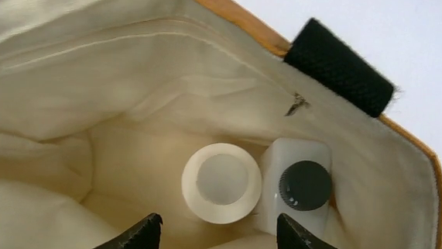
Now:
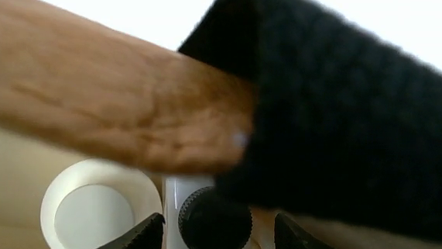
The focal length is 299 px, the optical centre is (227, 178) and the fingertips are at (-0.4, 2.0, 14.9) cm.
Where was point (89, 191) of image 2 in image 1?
[222, 157]
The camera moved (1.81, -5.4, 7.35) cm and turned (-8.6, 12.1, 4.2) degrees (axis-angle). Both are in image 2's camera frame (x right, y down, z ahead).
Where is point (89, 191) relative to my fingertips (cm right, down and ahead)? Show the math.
In image 1: (222, 157)
Lens distortion: small
Corrected for the turn = (222, 157) rotated by (8.6, -12.1, -4.2) degrees = (153, 113)
Disparity in y = 113 - 191 = -78 px
Pixels from centre = 113 - 178 = -65 px
Depth = (focal length · move down - pixels from centre · move ahead) / disparity = (299 · (-5.4) - (-65) · 7.35) / (-78) = (-1614.6 - (-477.75)) / (-78) = -1136.85 / (-78) = 14.6 cm
Right of the camera = (x - centre x) · depth / focal length = (89 - 227) · 14.6 / 299 = -6.7 cm
Down from the camera = (y - centre y) · depth / focal length = (191 - 178) · 14.6 / 299 = 0.6 cm
Offset = (right, down, depth) - fingertips = (-6.7, 0.6, 14.6) - (-0.4, 2.0, 14.9) = (-6.3, -1.4, -0.3) cm
Would closing now pinch that exact spot? no
